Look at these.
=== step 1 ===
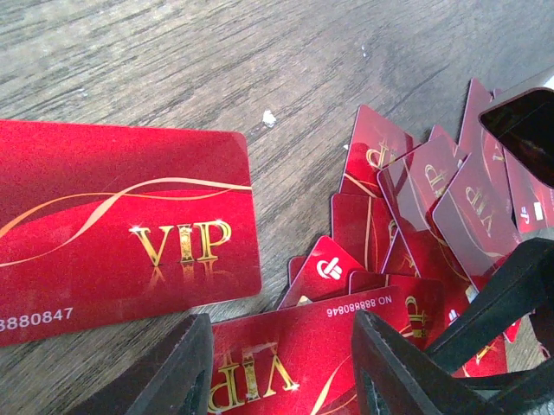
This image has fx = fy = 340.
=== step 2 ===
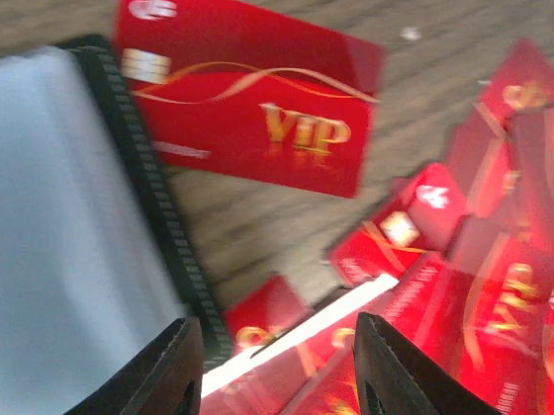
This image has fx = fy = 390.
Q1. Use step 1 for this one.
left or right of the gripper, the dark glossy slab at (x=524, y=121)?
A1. Right

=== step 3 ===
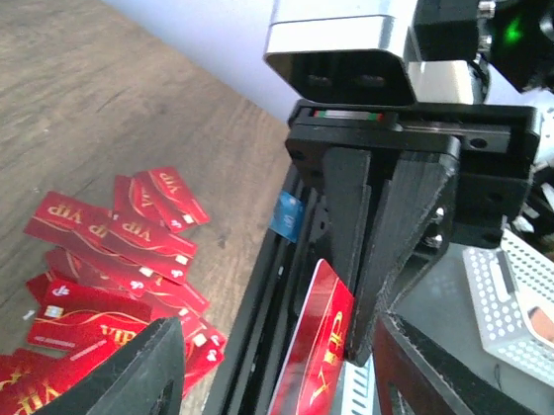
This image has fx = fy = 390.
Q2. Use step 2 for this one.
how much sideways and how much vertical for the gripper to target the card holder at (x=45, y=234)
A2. Left by 5.9 centimeters, up by 2.2 centimeters

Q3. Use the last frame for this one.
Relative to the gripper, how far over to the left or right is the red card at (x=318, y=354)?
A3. Right by 1.2 centimeters

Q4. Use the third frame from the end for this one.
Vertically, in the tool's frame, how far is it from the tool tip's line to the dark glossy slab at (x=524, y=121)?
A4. Up by 5.1 centimeters

